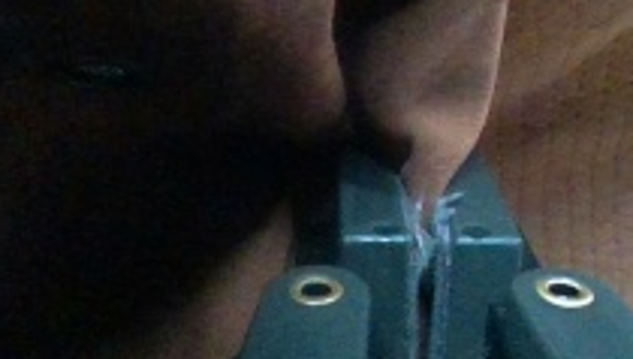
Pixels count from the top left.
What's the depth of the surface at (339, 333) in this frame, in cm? About 7.1 cm
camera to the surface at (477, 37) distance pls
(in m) About 0.103 m
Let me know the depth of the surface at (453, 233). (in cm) About 8.8 cm
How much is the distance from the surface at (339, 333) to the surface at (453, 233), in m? About 0.025 m
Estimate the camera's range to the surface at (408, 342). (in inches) About 3.5 in
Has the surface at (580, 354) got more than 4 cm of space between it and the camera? Yes
